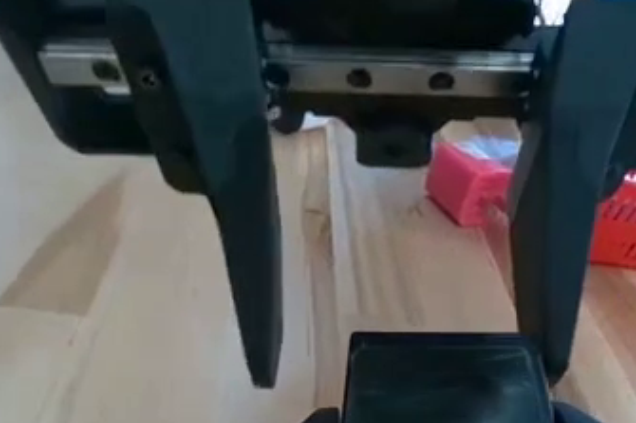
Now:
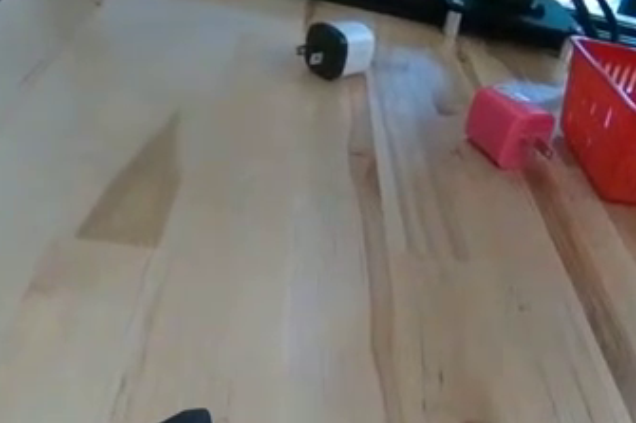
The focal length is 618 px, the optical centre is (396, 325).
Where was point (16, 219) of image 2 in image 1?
out of view
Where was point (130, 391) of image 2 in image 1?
out of view
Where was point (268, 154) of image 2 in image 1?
hidden
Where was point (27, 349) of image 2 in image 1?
out of view
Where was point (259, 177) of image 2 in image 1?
[205, 235]
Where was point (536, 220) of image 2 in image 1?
[495, 280]
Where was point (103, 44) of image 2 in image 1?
hidden
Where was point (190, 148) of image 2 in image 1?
[134, 205]
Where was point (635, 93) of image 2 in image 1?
hidden
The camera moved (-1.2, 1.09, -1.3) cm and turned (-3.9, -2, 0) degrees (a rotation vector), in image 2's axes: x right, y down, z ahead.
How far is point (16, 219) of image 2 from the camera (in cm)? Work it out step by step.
In image 1: out of view, so can't triangulate
Depth ≈ 23.6 cm
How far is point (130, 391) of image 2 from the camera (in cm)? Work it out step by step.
In image 1: out of view, so can't triangulate
Depth ≈ 19.1 cm
